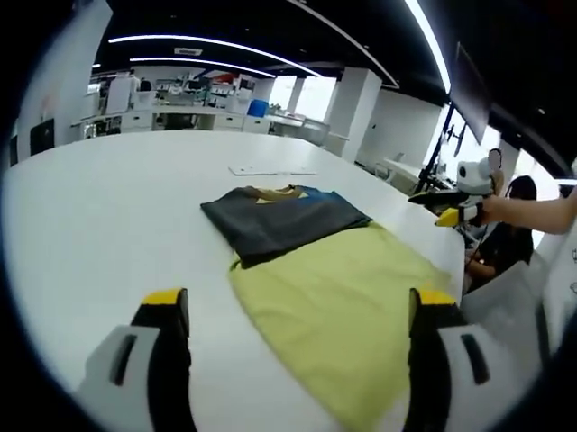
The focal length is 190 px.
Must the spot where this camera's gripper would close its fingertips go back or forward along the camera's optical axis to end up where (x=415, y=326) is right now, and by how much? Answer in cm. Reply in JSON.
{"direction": "back", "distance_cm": 5.2}

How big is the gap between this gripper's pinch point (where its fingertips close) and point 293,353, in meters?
0.09

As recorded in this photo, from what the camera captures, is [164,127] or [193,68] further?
[193,68]

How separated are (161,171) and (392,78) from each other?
16.594 feet

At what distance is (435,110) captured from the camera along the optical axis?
3.32 m

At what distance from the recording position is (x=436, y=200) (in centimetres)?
30.4

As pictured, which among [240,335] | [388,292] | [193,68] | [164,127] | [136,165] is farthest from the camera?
[193,68]

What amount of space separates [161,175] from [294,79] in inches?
274.86

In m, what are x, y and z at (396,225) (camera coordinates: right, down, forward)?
(0.270, 0.035, 0.465)

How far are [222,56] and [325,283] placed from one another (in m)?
6.67

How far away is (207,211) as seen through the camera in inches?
11.49

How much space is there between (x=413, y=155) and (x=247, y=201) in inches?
194.11

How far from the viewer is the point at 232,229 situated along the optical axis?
26.6 cm

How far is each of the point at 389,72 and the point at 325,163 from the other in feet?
14.40

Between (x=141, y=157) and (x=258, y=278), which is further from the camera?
(x=141, y=157)

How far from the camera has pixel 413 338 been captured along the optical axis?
69 mm

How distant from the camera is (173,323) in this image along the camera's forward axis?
0.198 feet

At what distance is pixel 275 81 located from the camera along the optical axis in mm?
6030

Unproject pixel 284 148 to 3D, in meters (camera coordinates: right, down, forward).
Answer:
(-0.055, -0.291, 0.840)

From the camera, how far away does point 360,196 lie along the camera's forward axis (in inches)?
22.35

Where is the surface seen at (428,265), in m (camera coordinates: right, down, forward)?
(0.289, 0.115, 0.332)

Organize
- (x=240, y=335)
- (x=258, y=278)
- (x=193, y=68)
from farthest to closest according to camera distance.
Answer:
(x=193, y=68) → (x=258, y=278) → (x=240, y=335)

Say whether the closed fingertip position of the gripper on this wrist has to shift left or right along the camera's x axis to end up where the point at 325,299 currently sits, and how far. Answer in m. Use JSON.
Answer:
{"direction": "right", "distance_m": 0.037}

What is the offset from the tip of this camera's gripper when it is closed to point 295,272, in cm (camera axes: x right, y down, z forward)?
(0.1, 2.8, 11.6)

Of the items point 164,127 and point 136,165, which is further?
point 164,127

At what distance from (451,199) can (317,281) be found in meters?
0.30

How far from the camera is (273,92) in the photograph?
6.17 metres
